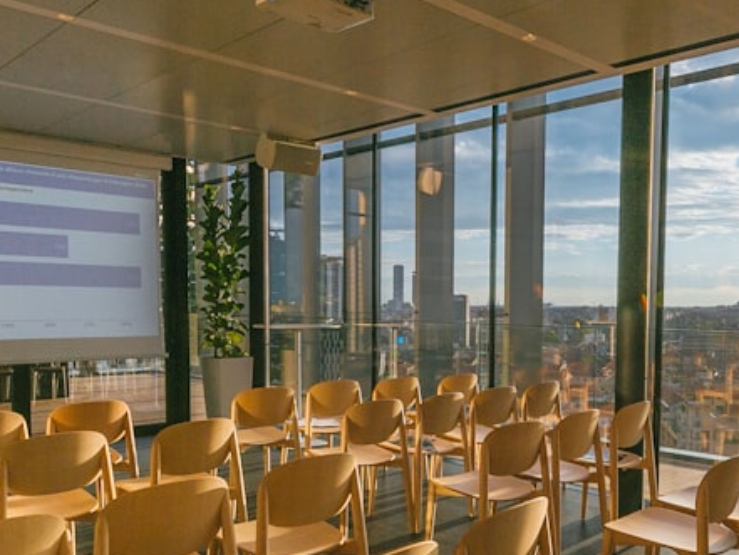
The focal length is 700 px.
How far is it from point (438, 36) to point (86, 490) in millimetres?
3194

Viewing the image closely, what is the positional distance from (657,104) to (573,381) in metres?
2.17

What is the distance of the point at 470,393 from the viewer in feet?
17.2

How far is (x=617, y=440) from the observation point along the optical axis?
3699 mm

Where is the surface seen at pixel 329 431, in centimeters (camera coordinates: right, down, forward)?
(-27, 112, 501)

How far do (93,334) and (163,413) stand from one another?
1253 millimetres

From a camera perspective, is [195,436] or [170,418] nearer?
[195,436]

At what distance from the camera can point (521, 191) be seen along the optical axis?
236 inches

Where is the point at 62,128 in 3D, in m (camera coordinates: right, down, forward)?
(-2.54, -1.21, 6.59)

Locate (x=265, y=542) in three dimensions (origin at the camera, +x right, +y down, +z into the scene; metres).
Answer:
(-0.35, 0.93, 2.41)

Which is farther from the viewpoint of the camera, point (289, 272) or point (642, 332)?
point (289, 272)

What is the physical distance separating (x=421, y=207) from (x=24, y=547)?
5431 millimetres

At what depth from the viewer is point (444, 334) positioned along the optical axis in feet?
21.8

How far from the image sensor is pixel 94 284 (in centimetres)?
716

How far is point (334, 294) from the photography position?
304 inches

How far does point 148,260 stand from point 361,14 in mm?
4877

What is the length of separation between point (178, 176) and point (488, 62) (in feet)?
14.1

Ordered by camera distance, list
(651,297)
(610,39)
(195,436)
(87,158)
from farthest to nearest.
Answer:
(87,158) → (651,297) → (610,39) → (195,436)

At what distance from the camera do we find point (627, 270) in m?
4.70

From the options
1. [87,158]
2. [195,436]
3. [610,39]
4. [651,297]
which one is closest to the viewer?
[195,436]

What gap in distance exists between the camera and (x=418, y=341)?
6.93 meters

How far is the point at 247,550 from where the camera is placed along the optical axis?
2.84 metres

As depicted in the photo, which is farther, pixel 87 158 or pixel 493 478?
pixel 87 158
